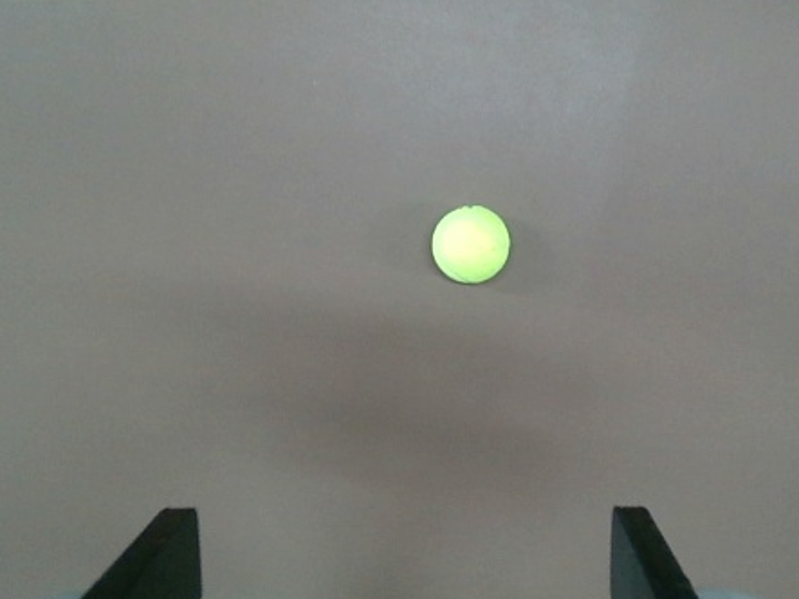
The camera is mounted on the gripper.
**Question:** Quick sanity check: is the yellow-green tennis ball closer than 76 cm to the end effector tips?
**Answer:** Yes

